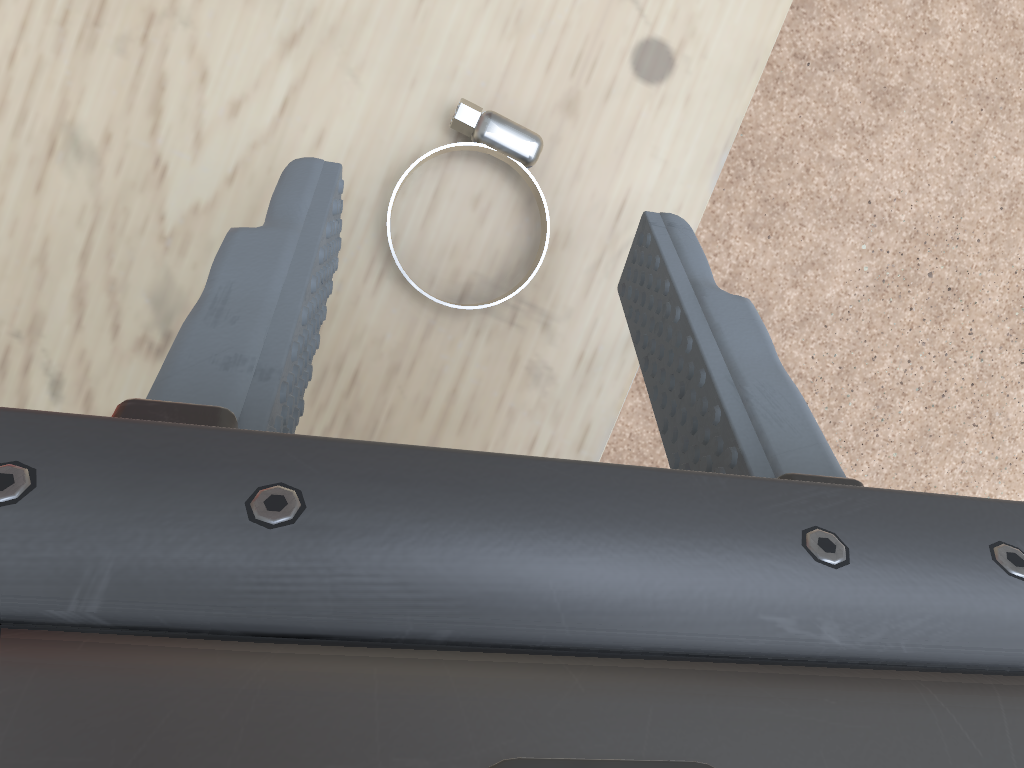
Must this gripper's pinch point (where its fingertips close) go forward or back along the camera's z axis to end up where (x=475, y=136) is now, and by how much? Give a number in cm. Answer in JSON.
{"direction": "forward", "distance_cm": 3.1}

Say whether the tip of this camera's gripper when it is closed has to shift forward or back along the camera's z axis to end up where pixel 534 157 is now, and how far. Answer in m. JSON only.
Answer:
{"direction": "forward", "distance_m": 0.033}

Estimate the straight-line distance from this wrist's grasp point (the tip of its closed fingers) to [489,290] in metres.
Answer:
0.047

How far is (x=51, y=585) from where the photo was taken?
5.1 cm

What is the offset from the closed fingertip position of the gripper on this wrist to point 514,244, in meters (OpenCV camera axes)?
(0.005, -0.006, 0.046)

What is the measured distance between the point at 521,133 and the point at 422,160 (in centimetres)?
2.6

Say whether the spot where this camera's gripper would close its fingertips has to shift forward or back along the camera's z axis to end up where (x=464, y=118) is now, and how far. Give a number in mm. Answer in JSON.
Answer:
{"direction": "forward", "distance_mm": 30}

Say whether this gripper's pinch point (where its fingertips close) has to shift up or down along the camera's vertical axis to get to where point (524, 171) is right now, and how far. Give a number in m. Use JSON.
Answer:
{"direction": "up", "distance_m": 0.023}

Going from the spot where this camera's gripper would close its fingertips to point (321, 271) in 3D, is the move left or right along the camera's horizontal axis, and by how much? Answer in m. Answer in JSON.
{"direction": "left", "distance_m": 0.027}

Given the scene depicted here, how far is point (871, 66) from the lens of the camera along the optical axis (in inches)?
44.84

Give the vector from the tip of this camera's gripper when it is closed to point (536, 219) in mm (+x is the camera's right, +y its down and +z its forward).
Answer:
(11, -13, 46)

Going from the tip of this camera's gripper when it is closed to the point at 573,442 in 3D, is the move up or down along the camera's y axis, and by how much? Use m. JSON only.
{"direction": "down", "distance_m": 0.049}

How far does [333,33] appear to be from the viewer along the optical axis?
0.595 feet

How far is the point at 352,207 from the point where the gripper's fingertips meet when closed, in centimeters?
5.5

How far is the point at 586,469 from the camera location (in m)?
0.069

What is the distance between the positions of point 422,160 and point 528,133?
0.028 meters

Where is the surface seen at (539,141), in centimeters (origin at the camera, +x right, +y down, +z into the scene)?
(0.7, -6.2, 18.1)

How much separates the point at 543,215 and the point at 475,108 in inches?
1.25

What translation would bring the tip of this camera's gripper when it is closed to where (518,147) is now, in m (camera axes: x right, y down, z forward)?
(0.006, -0.028, 0.031)

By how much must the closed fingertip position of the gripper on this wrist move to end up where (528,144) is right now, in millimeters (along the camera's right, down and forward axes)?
(9, -28, 31)
